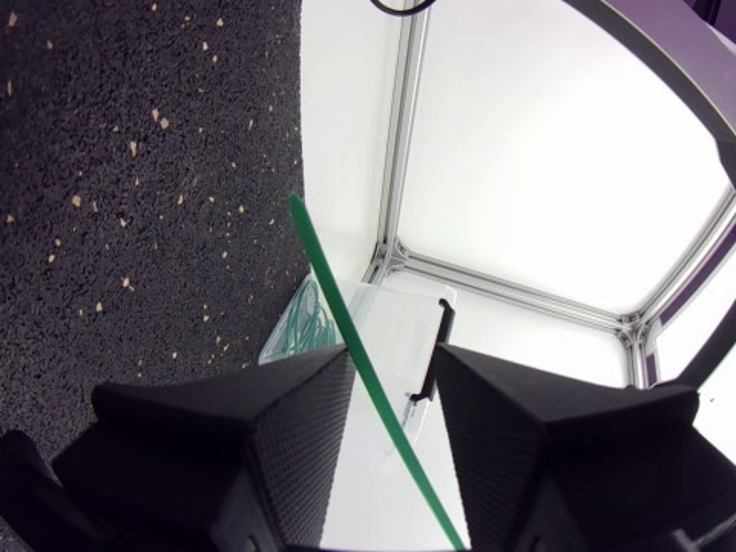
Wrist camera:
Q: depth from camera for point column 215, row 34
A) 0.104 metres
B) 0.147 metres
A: B
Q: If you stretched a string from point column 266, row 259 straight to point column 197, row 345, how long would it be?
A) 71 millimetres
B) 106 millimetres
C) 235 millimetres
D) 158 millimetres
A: B
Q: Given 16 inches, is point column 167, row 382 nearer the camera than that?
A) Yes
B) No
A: A
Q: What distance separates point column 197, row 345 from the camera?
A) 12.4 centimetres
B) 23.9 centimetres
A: B
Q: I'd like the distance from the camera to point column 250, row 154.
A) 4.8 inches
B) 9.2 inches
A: B
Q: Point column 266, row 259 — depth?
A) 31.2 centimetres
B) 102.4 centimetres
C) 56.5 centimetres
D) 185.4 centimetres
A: A
